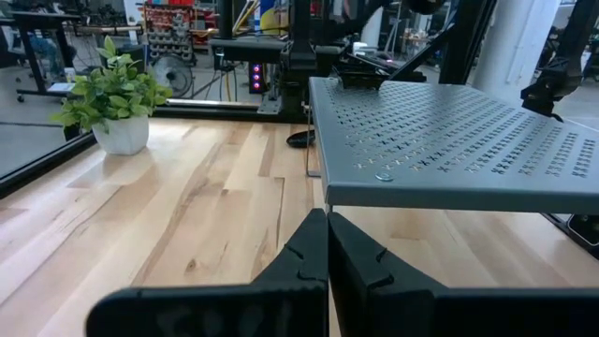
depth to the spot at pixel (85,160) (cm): 56.7
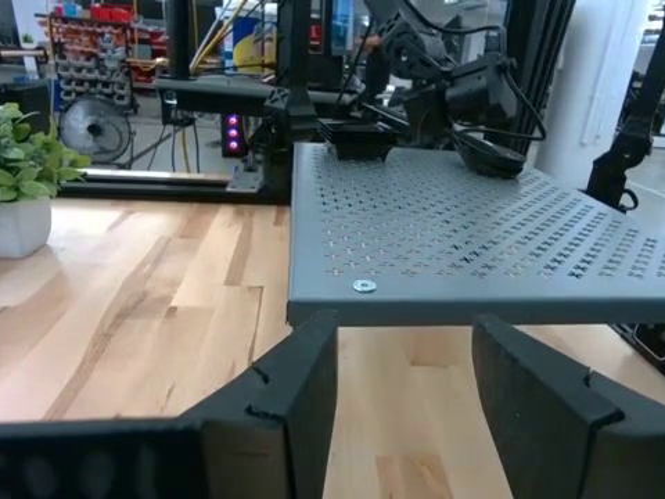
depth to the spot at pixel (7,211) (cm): 54.6
